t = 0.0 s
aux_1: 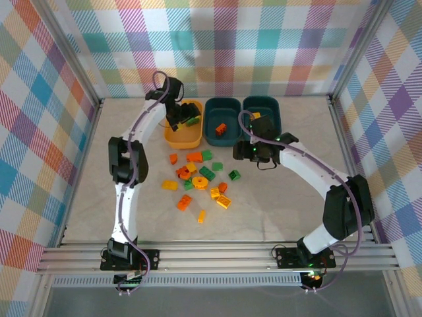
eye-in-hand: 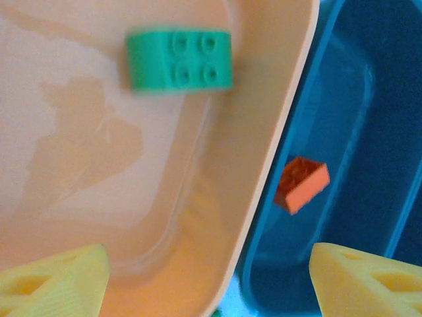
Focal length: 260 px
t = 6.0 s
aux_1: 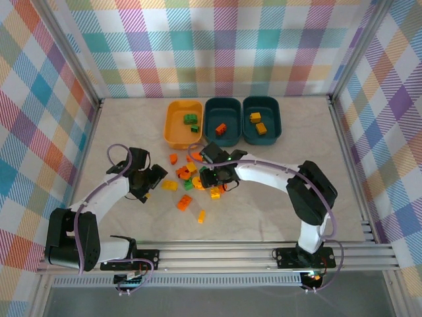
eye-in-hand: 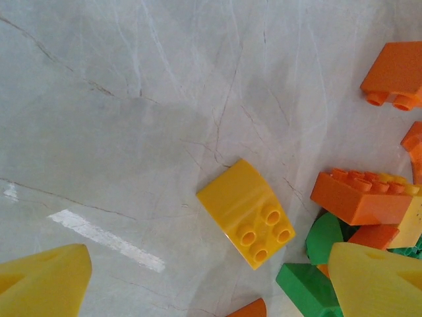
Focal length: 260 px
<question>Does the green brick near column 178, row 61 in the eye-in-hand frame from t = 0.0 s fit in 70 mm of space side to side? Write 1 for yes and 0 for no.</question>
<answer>1</answer>
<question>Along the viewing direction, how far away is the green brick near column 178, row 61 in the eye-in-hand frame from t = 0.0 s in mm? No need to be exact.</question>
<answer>Roughly 130 mm.</answer>
